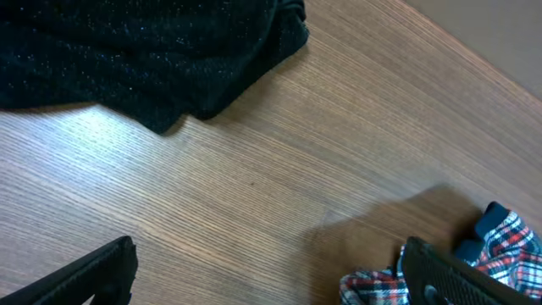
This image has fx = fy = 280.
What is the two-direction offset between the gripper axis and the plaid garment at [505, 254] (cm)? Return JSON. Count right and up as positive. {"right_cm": 27.1, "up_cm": -17.1}
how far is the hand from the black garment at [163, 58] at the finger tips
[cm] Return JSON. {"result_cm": 17.1}
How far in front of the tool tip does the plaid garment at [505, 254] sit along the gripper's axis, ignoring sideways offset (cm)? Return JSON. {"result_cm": 16.1}
